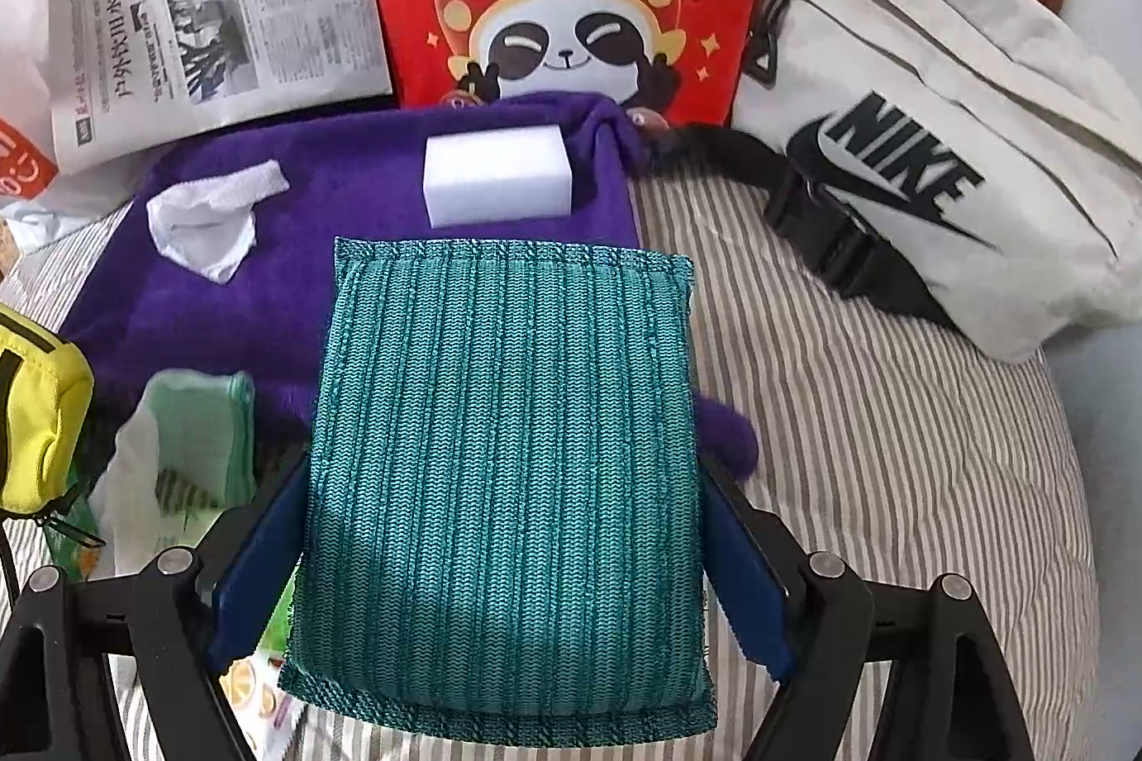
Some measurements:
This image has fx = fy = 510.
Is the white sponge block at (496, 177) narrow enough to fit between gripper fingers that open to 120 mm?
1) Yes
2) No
1

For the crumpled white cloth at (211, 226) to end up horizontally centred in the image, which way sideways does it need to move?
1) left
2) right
2

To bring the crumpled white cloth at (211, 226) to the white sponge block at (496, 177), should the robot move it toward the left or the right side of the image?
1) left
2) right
2

